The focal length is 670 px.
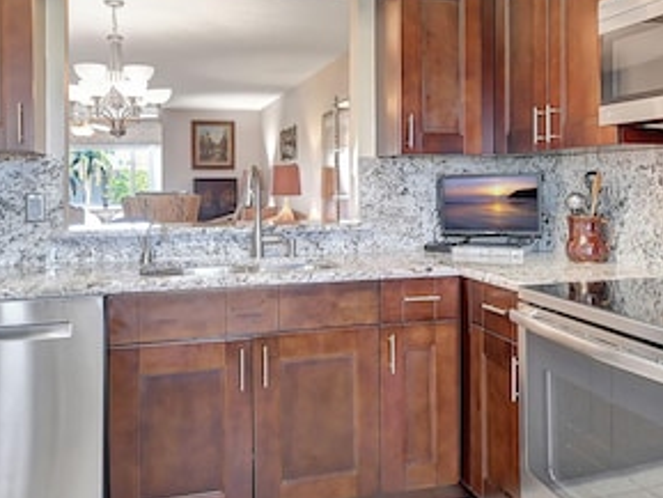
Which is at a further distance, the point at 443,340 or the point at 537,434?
the point at 443,340

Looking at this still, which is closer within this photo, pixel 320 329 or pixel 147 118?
pixel 320 329

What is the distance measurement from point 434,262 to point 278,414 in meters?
0.82

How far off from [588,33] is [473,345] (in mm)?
1177

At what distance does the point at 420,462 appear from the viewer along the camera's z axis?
258cm

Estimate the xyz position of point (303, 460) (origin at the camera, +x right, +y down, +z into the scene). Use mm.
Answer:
(-92, 718, 2460)

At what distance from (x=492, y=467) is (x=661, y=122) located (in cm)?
130

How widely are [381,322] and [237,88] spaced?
4940mm

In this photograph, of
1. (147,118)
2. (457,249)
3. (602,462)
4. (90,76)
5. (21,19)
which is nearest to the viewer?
(602,462)

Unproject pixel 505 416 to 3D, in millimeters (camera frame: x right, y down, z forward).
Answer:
(588, 548, 2327)

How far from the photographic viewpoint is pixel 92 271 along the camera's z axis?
2.53 meters

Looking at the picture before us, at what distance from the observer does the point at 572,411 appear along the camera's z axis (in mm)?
1873

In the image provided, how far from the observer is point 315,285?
2397mm

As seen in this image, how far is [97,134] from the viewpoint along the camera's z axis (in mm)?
5079

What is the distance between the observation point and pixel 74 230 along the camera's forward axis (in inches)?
106

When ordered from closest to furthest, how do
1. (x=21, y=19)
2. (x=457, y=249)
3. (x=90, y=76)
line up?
(x=21, y=19)
(x=457, y=249)
(x=90, y=76)

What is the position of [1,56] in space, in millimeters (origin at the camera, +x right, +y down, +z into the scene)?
(-1122, -663, 2261)

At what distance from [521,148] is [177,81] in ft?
15.0

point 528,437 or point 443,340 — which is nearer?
point 528,437

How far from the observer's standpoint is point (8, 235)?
8.53ft

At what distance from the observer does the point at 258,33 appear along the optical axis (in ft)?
16.0

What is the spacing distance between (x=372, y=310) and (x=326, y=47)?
11.2 feet

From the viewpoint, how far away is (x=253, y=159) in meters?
7.63
